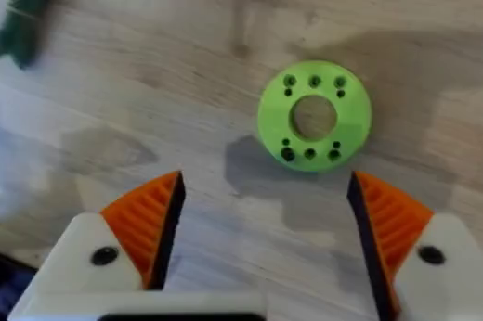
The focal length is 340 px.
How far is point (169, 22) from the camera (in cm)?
29.3
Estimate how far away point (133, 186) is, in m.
0.34
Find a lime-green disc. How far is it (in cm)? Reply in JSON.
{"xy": [320, 79], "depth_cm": 25.7}
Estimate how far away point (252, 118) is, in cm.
29.6
